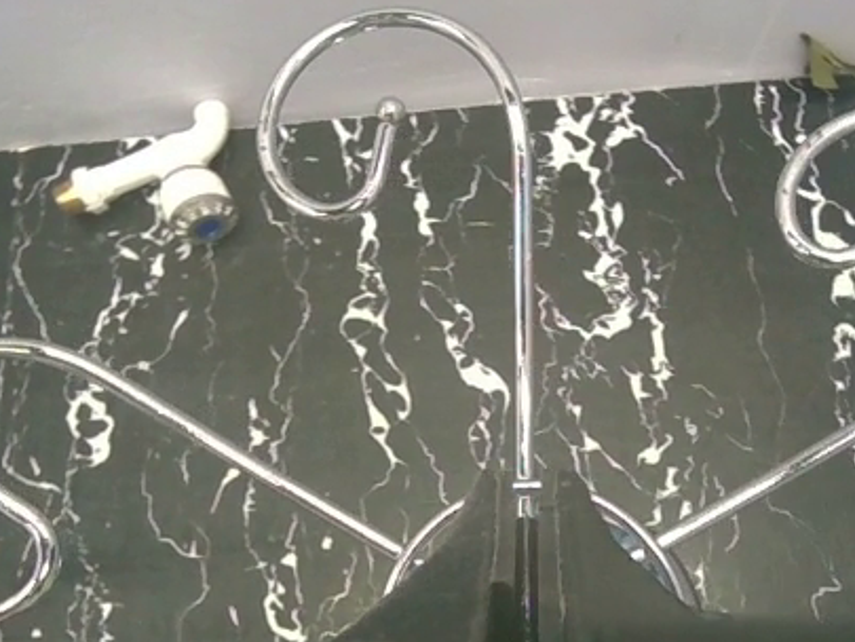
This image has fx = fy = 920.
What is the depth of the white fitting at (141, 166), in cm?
52.4
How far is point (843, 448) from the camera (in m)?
0.502
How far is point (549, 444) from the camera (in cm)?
50.4
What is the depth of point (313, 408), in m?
0.509
